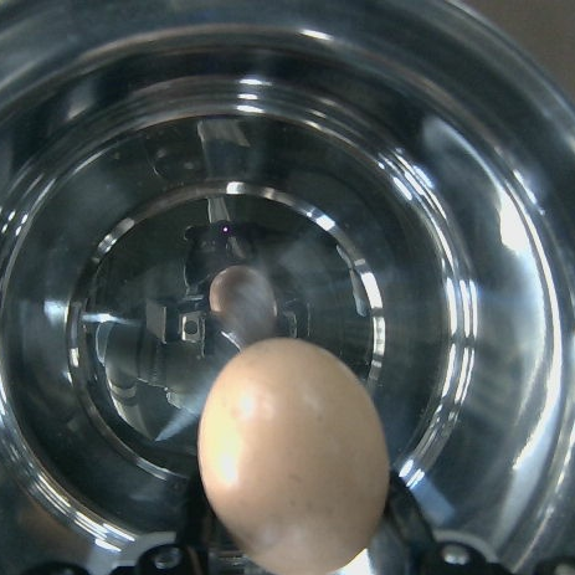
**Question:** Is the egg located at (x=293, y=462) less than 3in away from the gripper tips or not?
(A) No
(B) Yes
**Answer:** (B)

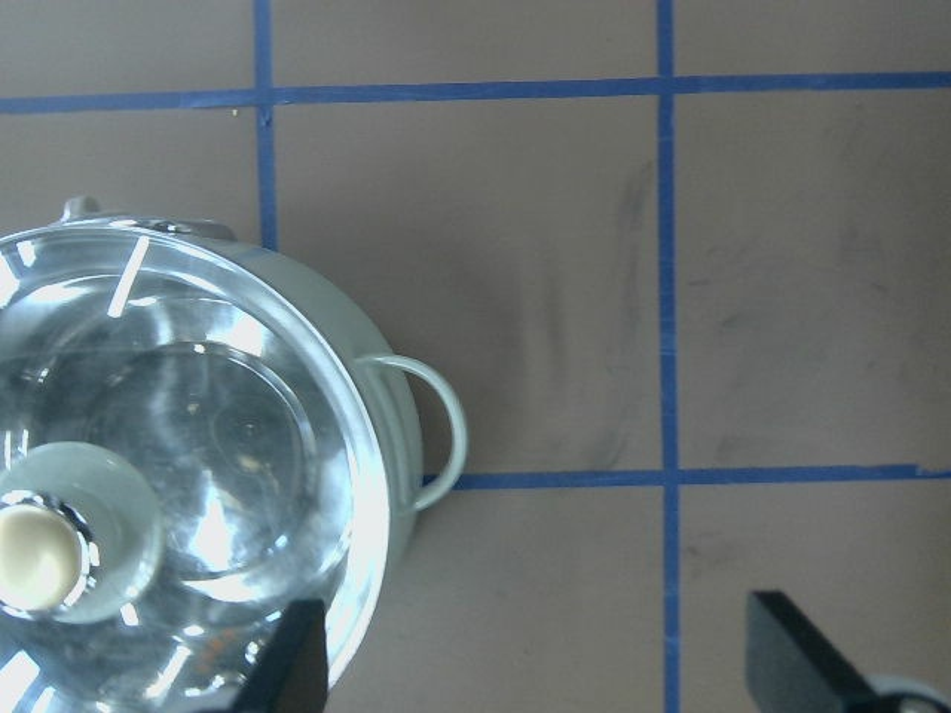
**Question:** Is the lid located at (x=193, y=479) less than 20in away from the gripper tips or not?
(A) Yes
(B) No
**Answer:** (A)

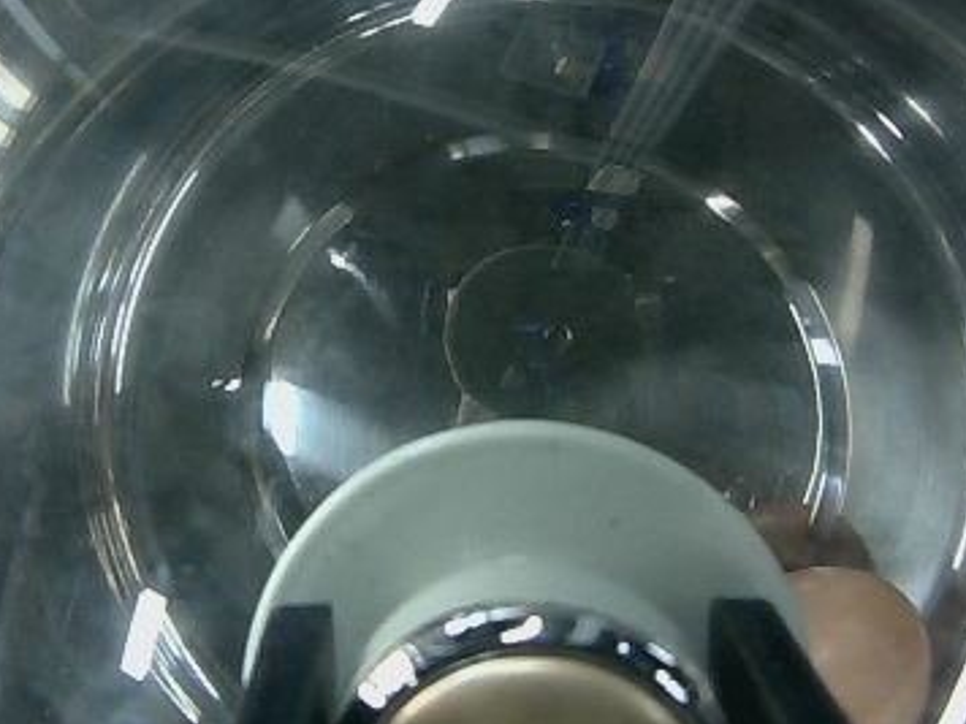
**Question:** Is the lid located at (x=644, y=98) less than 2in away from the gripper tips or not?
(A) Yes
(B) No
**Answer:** (B)

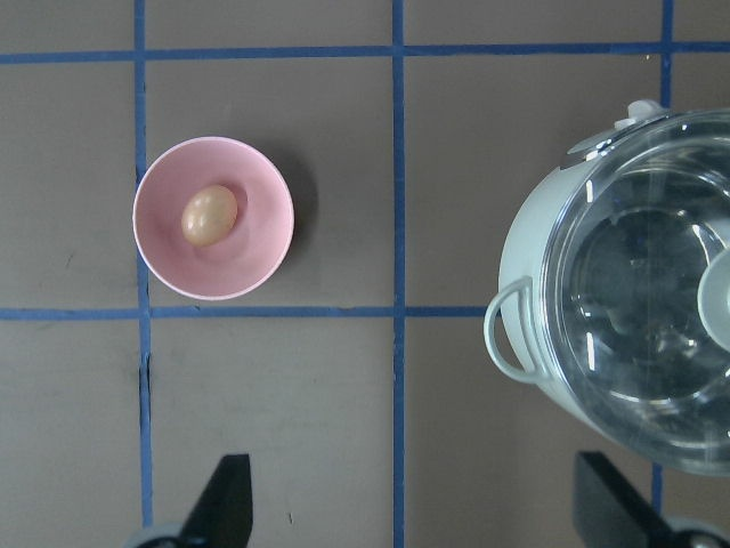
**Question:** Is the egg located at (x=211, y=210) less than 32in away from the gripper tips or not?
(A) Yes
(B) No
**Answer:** (A)

